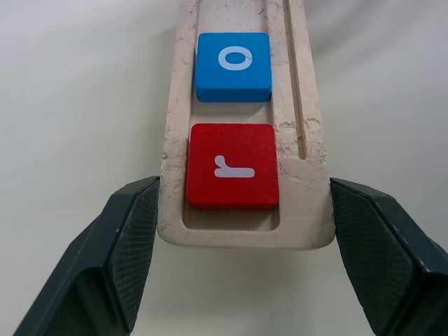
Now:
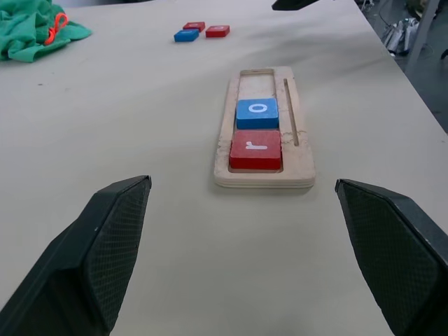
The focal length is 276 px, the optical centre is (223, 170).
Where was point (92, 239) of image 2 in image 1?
on the gripper
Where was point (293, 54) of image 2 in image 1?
out of view
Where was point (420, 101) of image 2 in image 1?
out of view
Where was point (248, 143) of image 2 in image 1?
moved
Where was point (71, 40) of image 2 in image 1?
out of view
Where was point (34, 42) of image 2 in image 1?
out of view
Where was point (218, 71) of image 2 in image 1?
out of view
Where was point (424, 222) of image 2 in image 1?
on the gripper
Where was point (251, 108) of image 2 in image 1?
moved
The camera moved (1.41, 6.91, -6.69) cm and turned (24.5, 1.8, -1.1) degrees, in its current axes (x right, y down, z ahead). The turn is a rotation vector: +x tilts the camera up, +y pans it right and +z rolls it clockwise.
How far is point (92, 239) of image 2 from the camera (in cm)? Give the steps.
Match in image 1: it moves with the camera, so can't triangulate
Depth by eye ≈ 6.0 cm
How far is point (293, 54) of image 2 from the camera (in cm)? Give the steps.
Match in image 1: out of view, so can't triangulate
Depth by eye ≈ 31.1 cm
